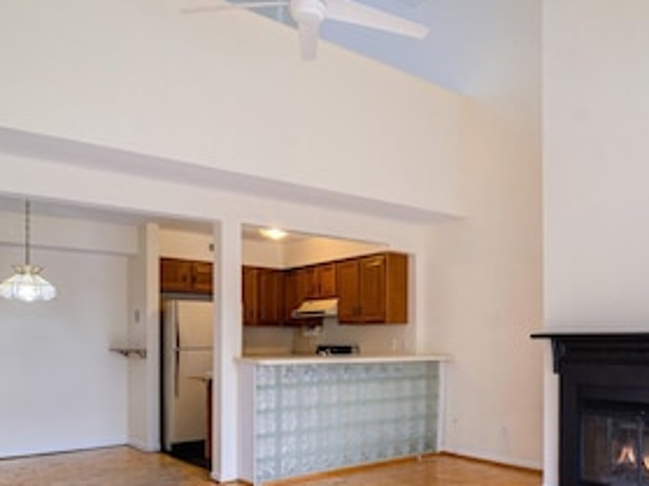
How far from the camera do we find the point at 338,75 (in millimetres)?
5127

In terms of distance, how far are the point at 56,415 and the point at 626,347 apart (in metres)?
5.80

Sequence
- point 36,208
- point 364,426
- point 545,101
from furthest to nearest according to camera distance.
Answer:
point 36,208, point 364,426, point 545,101

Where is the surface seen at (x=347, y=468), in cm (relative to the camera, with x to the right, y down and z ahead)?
(23, 204, 523)

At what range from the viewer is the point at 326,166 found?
4989 millimetres

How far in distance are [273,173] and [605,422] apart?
302cm

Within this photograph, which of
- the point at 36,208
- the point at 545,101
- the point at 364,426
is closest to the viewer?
the point at 545,101

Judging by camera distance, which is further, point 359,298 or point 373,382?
point 359,298

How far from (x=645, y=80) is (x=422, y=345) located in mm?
3356

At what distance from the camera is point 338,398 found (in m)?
5.28

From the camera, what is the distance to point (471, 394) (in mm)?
5629

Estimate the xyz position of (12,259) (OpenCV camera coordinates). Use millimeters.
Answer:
(-3034, 248, 6857)

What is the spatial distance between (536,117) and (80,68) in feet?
11.8

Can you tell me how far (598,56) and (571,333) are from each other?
77.4 inches

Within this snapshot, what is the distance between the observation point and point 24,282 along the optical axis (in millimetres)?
5974

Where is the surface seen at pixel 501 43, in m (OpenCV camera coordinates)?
(1.71, -1.84, 5.75)

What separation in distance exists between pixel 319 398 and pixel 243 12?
3040 millimetres

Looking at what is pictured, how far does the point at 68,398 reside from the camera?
6863 mm

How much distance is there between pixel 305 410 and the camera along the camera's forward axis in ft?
16.7

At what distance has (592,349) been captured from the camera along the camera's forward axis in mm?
3847

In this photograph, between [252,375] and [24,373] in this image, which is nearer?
[252,375]

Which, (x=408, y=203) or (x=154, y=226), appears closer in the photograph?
(x=408, y=203)

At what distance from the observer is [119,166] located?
463 centimetres
